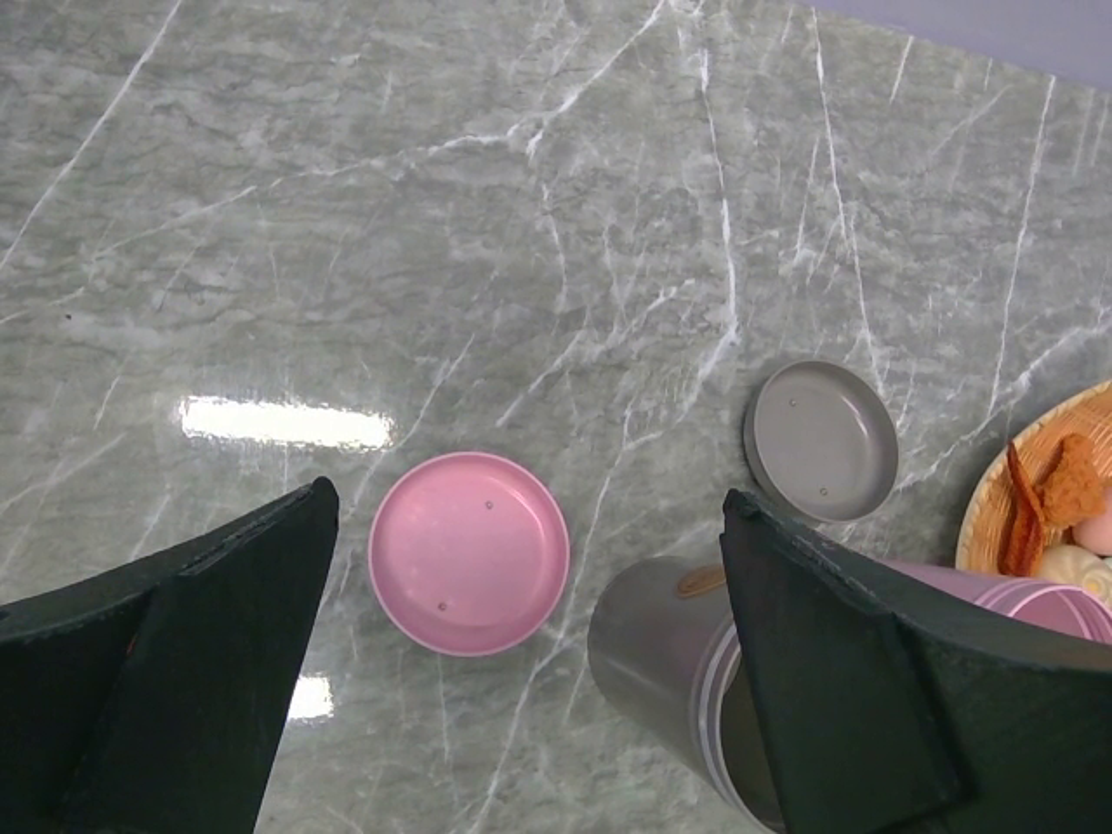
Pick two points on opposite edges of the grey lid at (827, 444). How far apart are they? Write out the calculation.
True size ≈ 11.1 cm
Edges: (756, 397), (892, 488)
Size in pixels = √((892 − 756)² + (488 − 397)²) = 164 px
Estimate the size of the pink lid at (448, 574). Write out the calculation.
True size ≈ 11.1 cm
Edges: (399, 624), (539, 484)
Size in pixels = √((539 − 399)² + (624 − 484)²) = 198 px
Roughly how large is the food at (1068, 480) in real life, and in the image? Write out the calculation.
True size ≈ 5.6 cm
Edges: (1061, 446), (1077, 521)
Size in pixels = √((1077 − 1061)² + (521 − 446)²) = 77 px
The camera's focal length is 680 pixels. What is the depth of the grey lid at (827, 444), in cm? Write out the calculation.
Depth = focal length × true size / size in pixels = 680 × 11.1 / 164 = 46.0 cm
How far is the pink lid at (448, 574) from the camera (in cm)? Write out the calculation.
Depth = focal length × true size / size in pixels = 680 × 11.1 / 198 = 38.1 cm
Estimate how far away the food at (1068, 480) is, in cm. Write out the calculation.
Depth = focal length × true size / size in pixels = 680 × 5.6 / 77 = 49.5 cm
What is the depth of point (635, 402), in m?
0.444
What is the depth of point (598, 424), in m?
0.435
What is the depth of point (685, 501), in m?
0.447
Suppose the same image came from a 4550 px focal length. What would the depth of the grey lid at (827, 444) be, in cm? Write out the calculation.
Depth = focal length × true size / size in pixels = 4550 × 11.1 / 164 = 308.0 cm
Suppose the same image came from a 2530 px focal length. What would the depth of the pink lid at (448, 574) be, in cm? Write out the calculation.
Depth = focal length × true size / size in pixels = 2530 × 11.1 / 198 = 141.8 cm
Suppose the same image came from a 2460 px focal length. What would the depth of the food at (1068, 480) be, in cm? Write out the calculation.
Depth = focal length × true size / size in pixels = 2460 × 5.6 / 77 = 178.9 cm
